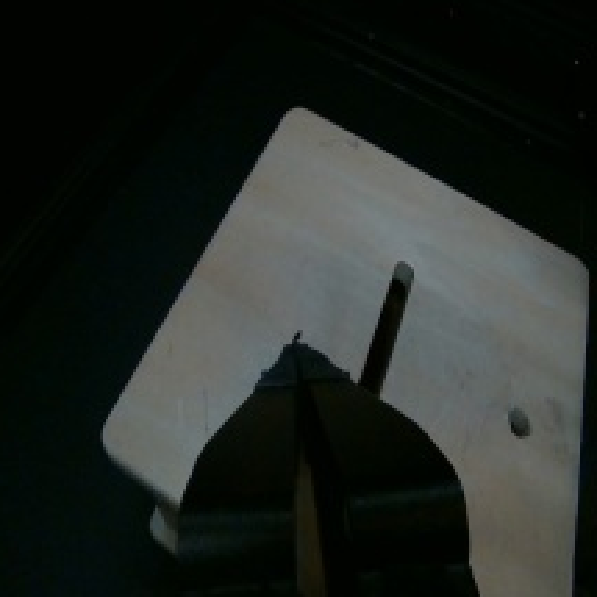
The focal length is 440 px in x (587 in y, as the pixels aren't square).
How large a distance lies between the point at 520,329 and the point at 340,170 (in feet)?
0.271

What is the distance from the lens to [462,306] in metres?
0.163

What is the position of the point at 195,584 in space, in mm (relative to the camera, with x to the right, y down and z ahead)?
(-17, 35, 69)

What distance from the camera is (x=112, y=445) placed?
0.124 m

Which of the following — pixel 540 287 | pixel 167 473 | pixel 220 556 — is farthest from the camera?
pixel 540 287

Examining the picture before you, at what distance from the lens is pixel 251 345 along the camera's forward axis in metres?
0.143

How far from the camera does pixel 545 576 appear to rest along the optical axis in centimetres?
13.1

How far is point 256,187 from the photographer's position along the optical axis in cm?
16.8

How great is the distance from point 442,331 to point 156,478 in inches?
4.07

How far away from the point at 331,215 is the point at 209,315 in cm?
5.7

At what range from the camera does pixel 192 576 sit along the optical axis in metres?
0.069

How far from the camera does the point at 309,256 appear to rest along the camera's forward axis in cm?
16.0

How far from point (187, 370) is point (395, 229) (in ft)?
0.294

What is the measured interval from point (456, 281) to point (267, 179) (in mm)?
78

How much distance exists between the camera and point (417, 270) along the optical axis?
0.545ft

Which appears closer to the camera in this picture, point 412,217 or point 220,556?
point 220,556

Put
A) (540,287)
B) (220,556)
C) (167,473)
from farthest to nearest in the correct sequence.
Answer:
(540,287), (167,473), (220,556)

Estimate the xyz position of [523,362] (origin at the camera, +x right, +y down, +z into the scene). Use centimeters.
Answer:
(8.1, 1.7, 15.8)

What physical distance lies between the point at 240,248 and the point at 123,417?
0.059 m

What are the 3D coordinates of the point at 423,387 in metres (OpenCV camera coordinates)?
(0.042, 0.023, 0.148)

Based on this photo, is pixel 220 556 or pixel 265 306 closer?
pixel 220 556

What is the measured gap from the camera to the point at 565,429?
151 mm
